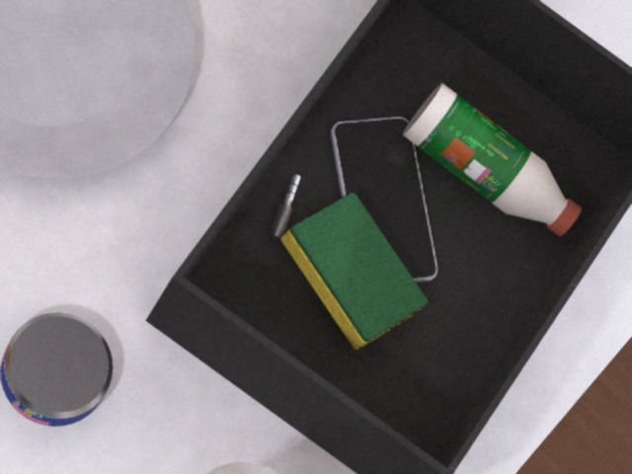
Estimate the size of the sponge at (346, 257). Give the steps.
True span ≈ 11.1 cm
Edges: (316, 213), (393, 327)
Apparent span = sqrt((393 - 316)^2 + (327 - 213)^2) = 138 px
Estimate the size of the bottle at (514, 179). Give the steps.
True span ≈ 15.9 cm
Edges: (421, 107), (572, 223)
Apparent span = sqrt((572 - 421)^2 + (223 - 107)^2) = 190 px
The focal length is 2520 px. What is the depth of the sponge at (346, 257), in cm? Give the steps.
Distance from the camera = focal length * true span / apparent span = 2520 * 11.1 / 138 = 202.7 cm
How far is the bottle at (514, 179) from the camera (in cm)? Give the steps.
Distance from the camera = focal length * true span / apparent span = 2520 * 15.9 / 190 = 210.9 cm
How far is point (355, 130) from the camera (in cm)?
209.4
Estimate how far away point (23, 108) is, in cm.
204.0
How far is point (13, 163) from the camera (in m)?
2.00
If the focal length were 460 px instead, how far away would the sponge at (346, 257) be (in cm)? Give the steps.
Distance from the camera = focal length * true span / apparent span = 460 * 11.1 / 138 = 37.0 cm
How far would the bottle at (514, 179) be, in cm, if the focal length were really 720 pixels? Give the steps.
Distance from the camera = focal length * true span / apparent span = 720 * 15.9 / 190 = 60.3 cm
